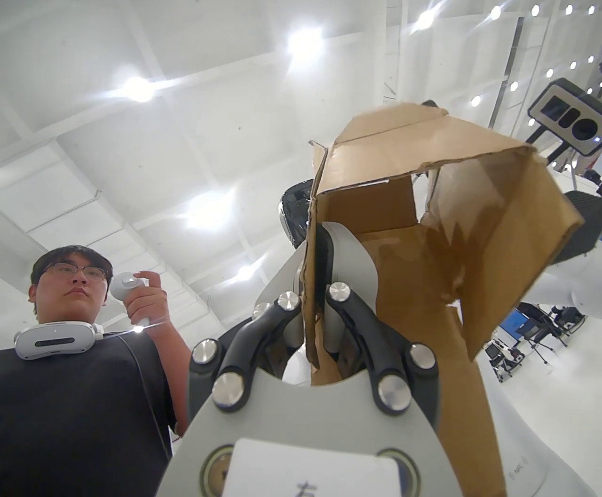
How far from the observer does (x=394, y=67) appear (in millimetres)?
3384

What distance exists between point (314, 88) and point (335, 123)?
0.61 meters

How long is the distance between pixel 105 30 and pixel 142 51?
1.309ft

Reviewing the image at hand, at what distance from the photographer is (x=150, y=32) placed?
2.23m

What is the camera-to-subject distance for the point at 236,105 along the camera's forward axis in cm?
297.6

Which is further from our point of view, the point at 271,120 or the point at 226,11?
the point at 271,120

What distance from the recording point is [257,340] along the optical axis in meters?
0.07

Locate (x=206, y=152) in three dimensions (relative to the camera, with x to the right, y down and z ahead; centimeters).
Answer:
(-149.9, -121.5, 318.1)

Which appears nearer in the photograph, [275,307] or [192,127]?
[275,307]

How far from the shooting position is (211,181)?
335.4 centimetres

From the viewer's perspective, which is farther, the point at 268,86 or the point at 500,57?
the point at 500,57

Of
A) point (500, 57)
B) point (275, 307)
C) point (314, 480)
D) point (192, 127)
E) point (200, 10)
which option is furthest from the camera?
point (500, 57)

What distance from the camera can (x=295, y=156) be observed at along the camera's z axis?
362.0cm

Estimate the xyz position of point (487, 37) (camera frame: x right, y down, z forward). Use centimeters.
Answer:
(292.1, -330.5, 348.4)

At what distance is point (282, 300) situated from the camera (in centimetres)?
8.8

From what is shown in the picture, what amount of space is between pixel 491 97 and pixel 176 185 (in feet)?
19.48

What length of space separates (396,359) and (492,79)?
19.441 ft

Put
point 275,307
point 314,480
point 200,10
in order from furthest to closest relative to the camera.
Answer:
point 200,10, point 275,307, point 314,480

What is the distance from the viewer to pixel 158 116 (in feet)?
8.88

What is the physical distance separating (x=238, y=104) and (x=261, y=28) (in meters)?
0.89

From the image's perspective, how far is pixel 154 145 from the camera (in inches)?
112.81

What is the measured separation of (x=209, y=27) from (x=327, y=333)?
11.618 feet

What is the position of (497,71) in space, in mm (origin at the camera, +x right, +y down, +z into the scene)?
(3429, -3034, 3927)
